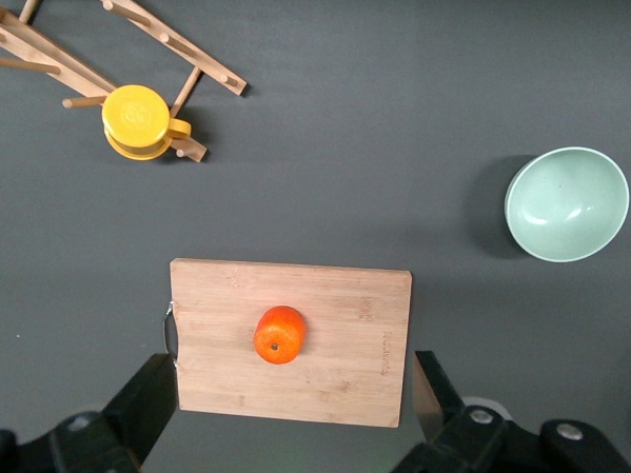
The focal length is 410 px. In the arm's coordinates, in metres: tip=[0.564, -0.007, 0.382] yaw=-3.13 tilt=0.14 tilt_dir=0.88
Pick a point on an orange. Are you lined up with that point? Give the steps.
Orange: pixel (281, 330)
Spot straight below the gripper: (340, 214)
Offset right in the picture ≈ -0.072 m
Offset up in the picture ≈ -0.138 m
Picture right, in the arm's axes = (cos(yaw), sin(yaw)) = (cos(-3.13), sin(-3.13)) = (-1.000, -0.012)
Picture up, in the arm's axes = (-sin(yaw), cos(yaw)) = (0.012, -1.000)
Move = offset right · picture right + offset up · picture up = -0.072 · (-1.000, -0.012) + (-0.138) · (0.012, -1.000) = (0.070, 0.139) m
Goal = tip + move = (0.564, -0.007) + (0.070, 0.139) = (0.634, 0.132) m
Distance to move = √(0.070² + 0.139²) = 0.156 m
Lined up (within 0.02 m)? 0.156 ≥ 0.02, so no
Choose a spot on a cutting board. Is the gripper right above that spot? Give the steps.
Cutting board: pixel (344, 375)
Spot straight below the gripper: (340, 214)
Offset right in the picture ≈ 0.006 m
Offset up in the picture ≈ -0.232 m
Picture right, in the arm's axes = (cos(yaw), sin(yaw)) = (cos(-3.13), sin(-3.13)) = (-1.000, -0.012)
Picture up, in the arm's axes = (-sin(yaw), cos(yaw)) = (0.012, -1.000)
Move = offset right · picture right + offset up · picture up = 0.006 · (-1.000, -0.012) + (-0.232) · (0.012, -1.000) = (-0.009, 0.232) m
Goal = tip + move = (0.564, -0.007) + (-0.009, 0.232) = (0.555, 0.225) m
Distance to move = √((-0.009)² + 0.232²) = 0.232 m
Lined up (within 0.02 m)? 0.232 ≥ 0.02, so no
